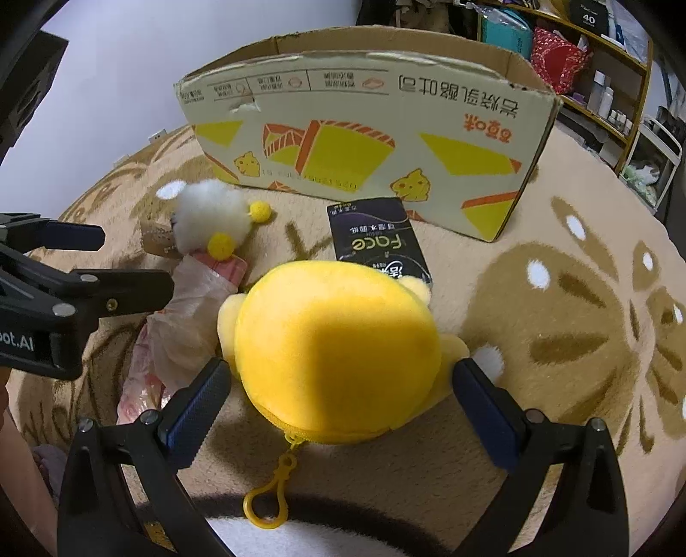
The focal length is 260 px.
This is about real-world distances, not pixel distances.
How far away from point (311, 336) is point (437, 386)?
0.058 meters

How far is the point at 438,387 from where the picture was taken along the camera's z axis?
4.01 inches

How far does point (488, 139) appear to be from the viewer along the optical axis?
0.326 feet

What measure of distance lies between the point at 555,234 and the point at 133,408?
0.307m

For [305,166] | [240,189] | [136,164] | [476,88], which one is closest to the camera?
[476,88]

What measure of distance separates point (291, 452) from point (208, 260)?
11.6 centimetres

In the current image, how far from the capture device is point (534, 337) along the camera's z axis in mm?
123

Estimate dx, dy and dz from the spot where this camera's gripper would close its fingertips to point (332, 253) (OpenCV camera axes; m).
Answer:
(-0.007, -0.056, 0.036)

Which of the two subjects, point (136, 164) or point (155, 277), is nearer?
point (155, 277)

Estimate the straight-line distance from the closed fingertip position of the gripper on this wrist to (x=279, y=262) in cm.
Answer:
7.5

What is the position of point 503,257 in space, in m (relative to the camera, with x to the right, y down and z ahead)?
(0.107, -0.018, 0.152)

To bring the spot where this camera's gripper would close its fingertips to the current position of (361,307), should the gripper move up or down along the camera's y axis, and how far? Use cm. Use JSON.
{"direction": "up", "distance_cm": 2.8}

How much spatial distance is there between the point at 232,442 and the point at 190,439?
58 mm

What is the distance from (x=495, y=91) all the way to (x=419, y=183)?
0.244 feet

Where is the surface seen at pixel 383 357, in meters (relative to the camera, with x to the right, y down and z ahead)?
(0.015, 0.026, 0.091)

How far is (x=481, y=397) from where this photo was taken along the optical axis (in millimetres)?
78

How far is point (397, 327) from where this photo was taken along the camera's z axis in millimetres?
93

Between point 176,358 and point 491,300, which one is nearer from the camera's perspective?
point 176,358

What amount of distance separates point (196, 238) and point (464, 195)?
0.162 metres

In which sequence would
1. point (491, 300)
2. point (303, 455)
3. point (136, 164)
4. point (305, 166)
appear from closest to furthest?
point (303, 455), point (491, 300), point (305, 166), point (136, 164)

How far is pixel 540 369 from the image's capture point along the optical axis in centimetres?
11.3

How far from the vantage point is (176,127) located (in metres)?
0.839

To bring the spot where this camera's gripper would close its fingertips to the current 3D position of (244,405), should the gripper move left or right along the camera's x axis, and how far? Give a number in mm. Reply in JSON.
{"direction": "left", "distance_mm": 53}

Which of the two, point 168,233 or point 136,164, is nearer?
point 168,233

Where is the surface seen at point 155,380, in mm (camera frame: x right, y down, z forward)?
(-98, 50, 107)

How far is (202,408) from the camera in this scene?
0.078 metres

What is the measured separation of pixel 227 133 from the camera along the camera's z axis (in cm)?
15.9
